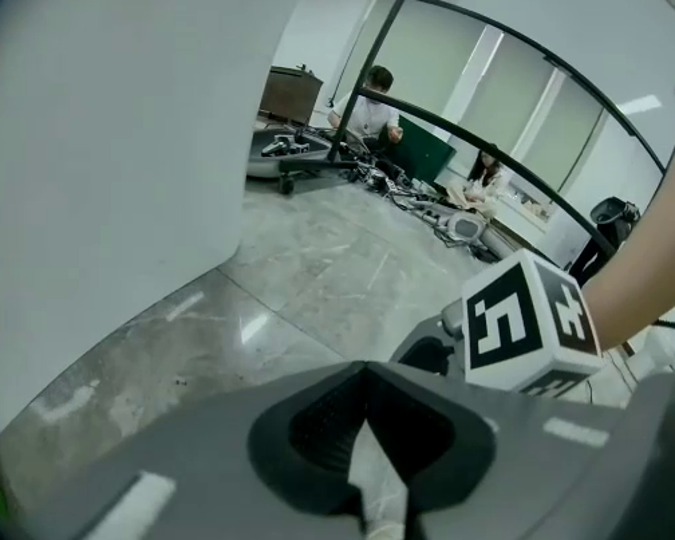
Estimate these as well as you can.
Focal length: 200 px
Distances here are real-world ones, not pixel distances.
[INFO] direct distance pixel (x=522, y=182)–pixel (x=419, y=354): 286 centimetres
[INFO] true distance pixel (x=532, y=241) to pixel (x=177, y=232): 307 centimetres
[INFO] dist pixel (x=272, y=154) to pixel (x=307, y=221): 38 centimetres
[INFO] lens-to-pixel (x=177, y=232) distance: 22 centimetres
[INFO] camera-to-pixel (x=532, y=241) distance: 183 centimetres
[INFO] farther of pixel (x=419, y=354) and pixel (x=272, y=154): pixel (x=272, y=154)
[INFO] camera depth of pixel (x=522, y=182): 173 centimetres
